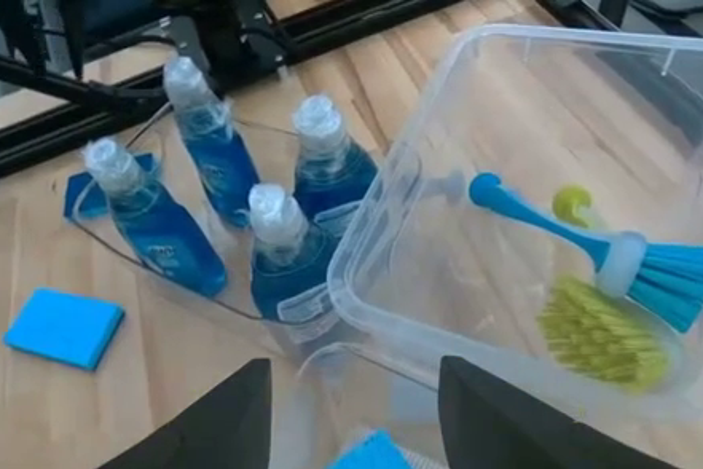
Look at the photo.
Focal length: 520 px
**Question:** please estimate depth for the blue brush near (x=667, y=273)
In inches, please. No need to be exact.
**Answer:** 9 in

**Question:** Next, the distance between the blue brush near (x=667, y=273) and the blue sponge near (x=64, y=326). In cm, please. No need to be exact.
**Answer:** 47 cm

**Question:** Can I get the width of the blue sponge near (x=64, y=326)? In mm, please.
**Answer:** 67 mm

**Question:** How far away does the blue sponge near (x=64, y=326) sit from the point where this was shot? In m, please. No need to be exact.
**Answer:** 0.48 m

